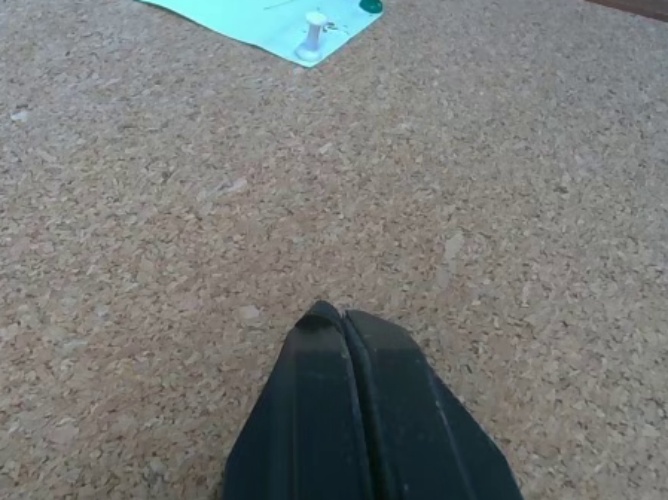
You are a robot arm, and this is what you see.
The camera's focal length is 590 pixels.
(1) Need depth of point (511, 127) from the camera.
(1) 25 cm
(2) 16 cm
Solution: 2
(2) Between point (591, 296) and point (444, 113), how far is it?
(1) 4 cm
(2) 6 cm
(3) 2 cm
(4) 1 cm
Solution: 2
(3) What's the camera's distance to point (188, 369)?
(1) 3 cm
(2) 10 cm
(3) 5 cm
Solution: 2
